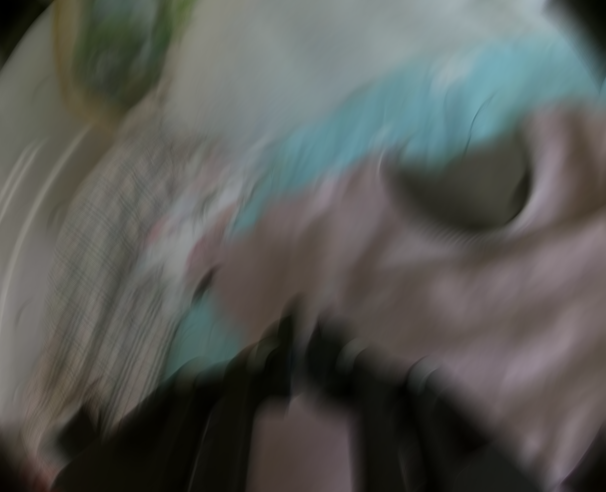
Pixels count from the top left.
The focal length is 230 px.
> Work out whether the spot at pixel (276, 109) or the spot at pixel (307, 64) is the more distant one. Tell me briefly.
The spot at pixel (276, 109), by depth.
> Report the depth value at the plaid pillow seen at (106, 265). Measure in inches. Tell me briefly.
17 inches from the camera.
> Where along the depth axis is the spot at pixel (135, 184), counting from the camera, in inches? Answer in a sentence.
That's 20 inches.
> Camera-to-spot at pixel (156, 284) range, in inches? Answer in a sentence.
The camera is 21 inches from the spot at pixel (156, 284).
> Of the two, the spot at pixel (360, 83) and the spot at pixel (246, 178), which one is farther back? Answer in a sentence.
The more distant is the spot at pixel (246, 178).
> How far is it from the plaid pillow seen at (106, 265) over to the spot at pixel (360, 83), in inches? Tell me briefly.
Straight line: 26 inches.
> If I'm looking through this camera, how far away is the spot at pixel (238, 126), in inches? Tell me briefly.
Approximately 18 inches.
